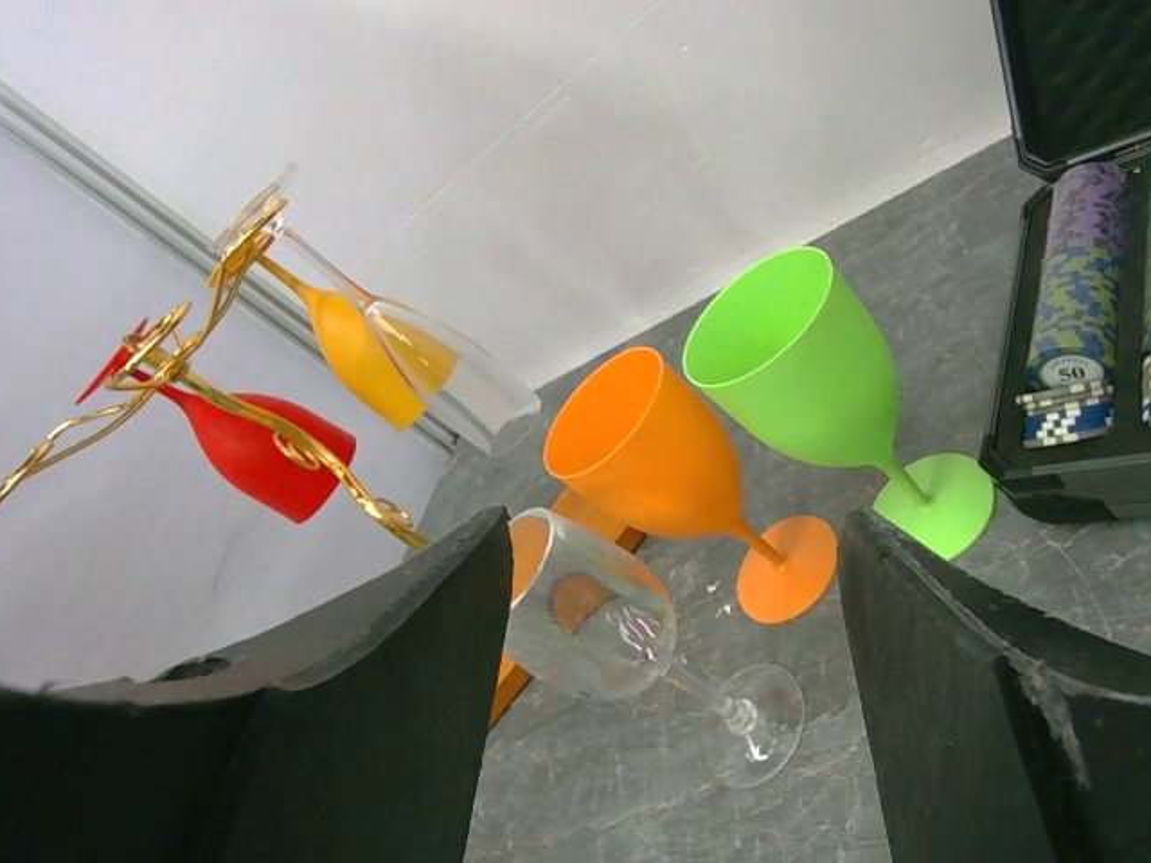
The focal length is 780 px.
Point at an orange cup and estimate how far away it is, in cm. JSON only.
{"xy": [637, 448], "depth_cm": 36.3}
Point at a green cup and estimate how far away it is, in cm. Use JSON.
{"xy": [785, 355], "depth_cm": 31.7}
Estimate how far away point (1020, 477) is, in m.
0.346
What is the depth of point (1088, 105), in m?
0.439
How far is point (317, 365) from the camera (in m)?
0.976
